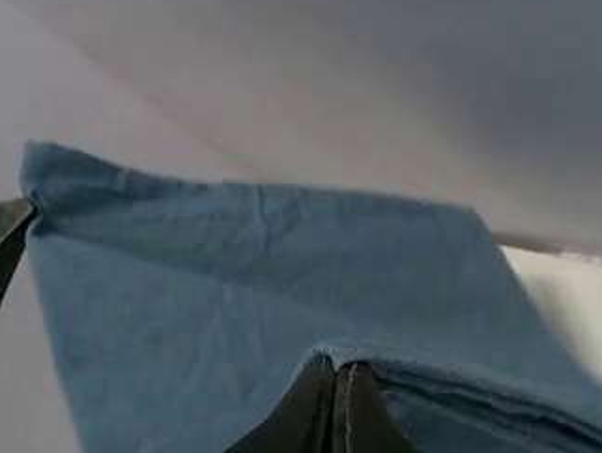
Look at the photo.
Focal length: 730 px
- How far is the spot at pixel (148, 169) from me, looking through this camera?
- 99.8 cm
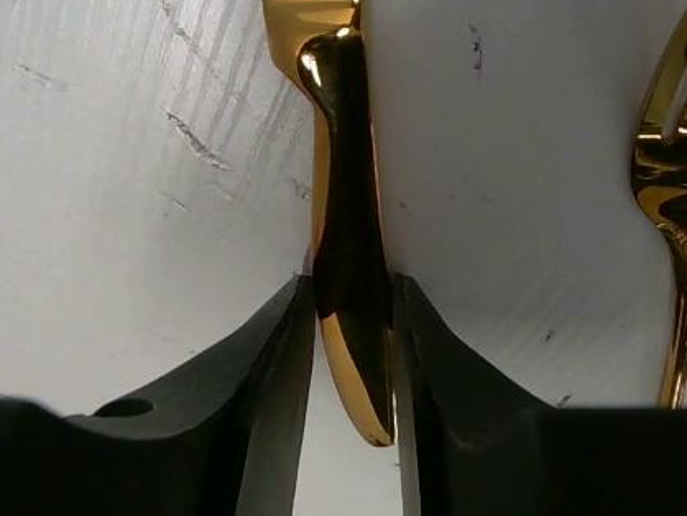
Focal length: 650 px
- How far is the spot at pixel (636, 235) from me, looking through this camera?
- 13.2 cm
